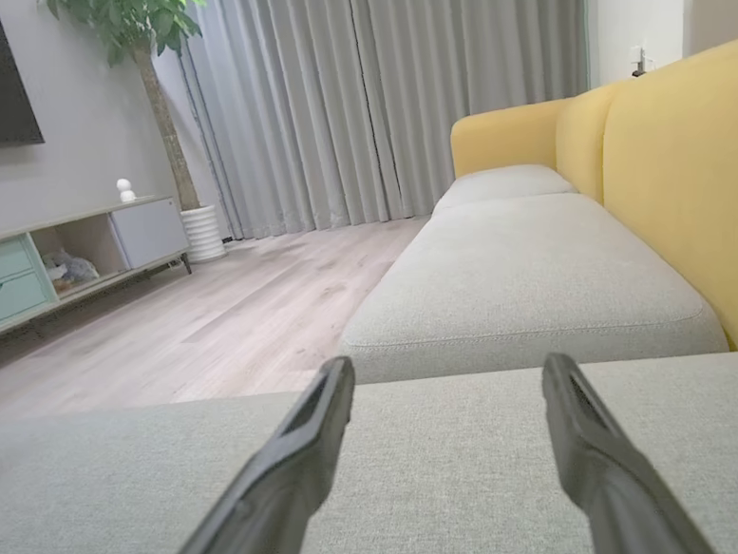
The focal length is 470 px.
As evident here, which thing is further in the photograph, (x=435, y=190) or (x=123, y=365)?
(x=435, y=190)

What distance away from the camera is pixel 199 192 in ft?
12.735

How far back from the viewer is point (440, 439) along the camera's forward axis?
1.101ft

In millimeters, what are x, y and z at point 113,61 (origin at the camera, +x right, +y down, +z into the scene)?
(-1565, -1324, 3286)

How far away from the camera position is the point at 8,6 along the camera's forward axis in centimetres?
273.6

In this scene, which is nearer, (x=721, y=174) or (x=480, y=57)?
(x=721, y=174)

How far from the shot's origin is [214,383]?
1.478m

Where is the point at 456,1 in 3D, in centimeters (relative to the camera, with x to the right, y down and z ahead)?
(60.6, -187.6, 334.5)

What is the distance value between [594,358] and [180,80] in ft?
13.628

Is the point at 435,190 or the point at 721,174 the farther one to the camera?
the point at 435,190

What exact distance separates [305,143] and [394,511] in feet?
12.603

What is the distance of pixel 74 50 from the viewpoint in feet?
10.103

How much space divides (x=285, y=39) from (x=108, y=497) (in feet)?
12.703

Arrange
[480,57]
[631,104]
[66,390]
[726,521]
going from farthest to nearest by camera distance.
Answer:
[480,57] > [66,390] > [631,104] > [726,521]

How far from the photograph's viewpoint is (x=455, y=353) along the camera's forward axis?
24.57 inches

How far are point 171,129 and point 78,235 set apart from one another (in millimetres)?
1019

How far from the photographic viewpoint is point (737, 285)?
0.550m

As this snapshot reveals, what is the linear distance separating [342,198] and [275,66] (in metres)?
1.043

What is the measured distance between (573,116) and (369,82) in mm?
2044

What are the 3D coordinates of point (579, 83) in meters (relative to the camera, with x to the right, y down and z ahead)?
(1.482, -1.369, 3.265)

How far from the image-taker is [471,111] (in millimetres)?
3504

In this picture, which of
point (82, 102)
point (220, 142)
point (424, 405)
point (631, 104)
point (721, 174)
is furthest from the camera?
point (220, 142)

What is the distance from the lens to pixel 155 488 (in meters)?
0.358
